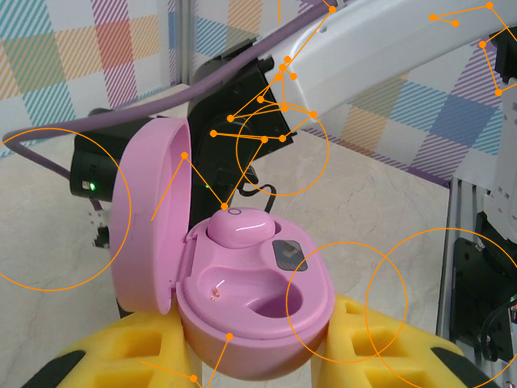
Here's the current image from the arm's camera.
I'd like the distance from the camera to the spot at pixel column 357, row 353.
0.07m
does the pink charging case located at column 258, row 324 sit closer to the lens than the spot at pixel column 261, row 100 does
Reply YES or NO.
YES
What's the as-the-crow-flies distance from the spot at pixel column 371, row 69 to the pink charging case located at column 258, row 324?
0.18m
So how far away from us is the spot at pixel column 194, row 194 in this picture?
0.24m
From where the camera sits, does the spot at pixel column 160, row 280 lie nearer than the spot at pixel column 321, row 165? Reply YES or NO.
YES
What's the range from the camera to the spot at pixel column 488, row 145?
0.64m
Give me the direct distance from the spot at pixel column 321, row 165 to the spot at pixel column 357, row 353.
0.61m
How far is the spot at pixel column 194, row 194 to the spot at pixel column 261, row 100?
0.09m
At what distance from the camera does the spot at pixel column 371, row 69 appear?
0.20m
